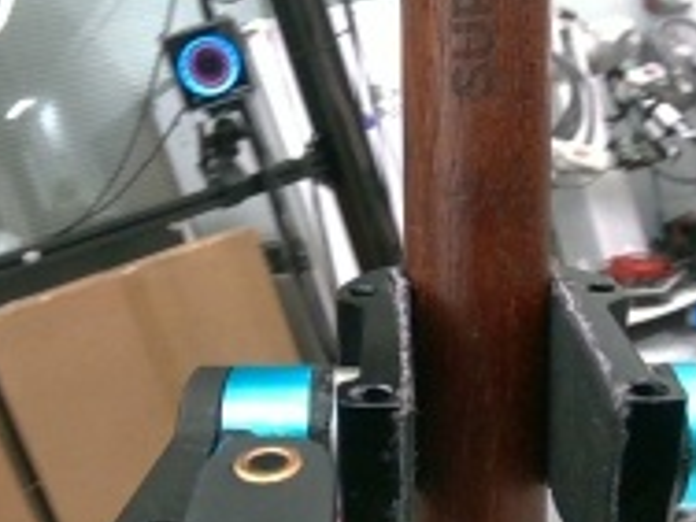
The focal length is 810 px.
Estimate the camera's range to the spot at pixel (83, 435). Give it in meters.
=> 2.04
Give me the depth of the spot at pixel (42, 290). Give it in meters.
=> 2.17
Need the farther of the spot at pixel (112, 305) and the spot at pixel (649, 283) from the camera.
=> spot at pixel (649, 283)
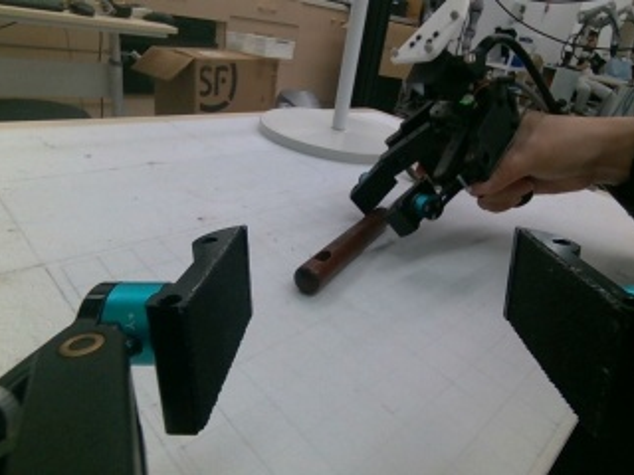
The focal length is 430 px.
Estimate the camera's range to the spot at pixel (373, 62). Give it in meters.
=> 1.79
Give me the depth of the spot at pixel (268, 66). Give it in meters.
=> 2.04
Need the farther of the spot at pixel (337, 402) and the spot at pixel (343, 127) from the camera.
=> spot at pixel (343, 127)
